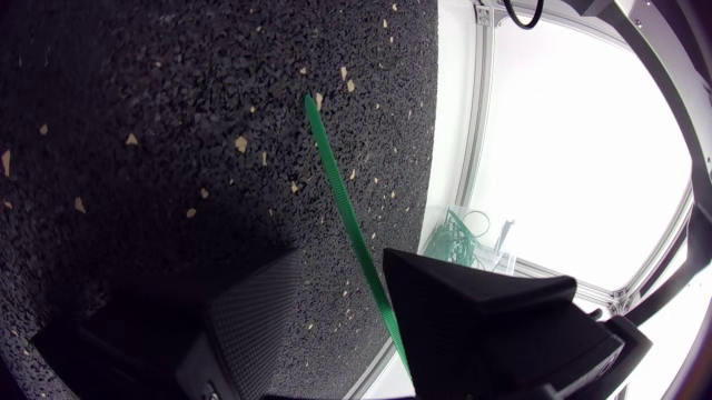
(1) Locate the speckled black rubber mat with one point.
Solution: (167, 100)
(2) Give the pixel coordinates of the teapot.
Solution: not in view
